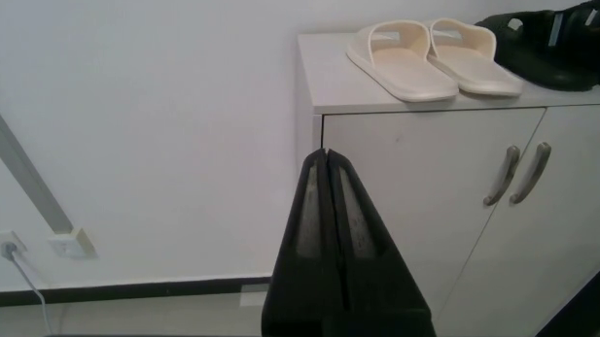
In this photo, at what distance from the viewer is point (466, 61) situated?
0.902 ft

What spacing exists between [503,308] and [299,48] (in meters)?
0.463

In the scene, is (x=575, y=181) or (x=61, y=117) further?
(x=61, y=117)

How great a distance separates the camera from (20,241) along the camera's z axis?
0.558m

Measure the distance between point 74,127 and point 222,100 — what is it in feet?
0.703

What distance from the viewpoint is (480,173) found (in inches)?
11.40

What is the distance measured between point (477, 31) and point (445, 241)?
0.705ft

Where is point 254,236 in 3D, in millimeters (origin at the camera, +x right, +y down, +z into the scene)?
(-88, 130, 603)

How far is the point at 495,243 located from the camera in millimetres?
358

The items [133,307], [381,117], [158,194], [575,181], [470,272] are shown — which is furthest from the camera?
[133,307]

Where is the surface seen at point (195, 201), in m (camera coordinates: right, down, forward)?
(-0.179, 0.057, 0.539)

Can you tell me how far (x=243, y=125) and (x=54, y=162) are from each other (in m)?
0.293

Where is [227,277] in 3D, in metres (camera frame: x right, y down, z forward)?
(-0.156, 0.232, 0.667)

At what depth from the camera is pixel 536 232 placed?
0.353 metres

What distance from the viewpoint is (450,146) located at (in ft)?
0.875

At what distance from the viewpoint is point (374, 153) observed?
0.261 metres

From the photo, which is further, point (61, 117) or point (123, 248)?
point (123, 248)

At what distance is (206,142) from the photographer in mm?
476

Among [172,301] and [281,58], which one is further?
[172,301]

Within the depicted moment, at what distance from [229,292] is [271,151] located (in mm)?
375

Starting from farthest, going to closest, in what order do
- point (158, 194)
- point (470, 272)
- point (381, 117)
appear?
point (158, 194) → point (470, 272) → point (381, 117)

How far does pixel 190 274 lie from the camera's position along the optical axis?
0.652 meters

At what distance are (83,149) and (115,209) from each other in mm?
121
